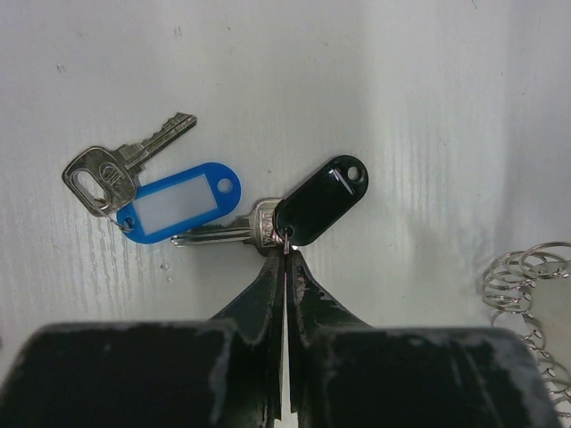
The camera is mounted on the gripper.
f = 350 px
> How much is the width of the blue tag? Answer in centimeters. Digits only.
2.1
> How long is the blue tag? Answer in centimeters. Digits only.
4.8
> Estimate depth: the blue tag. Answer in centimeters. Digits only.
13.7
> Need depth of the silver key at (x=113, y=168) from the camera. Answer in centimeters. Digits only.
12.9
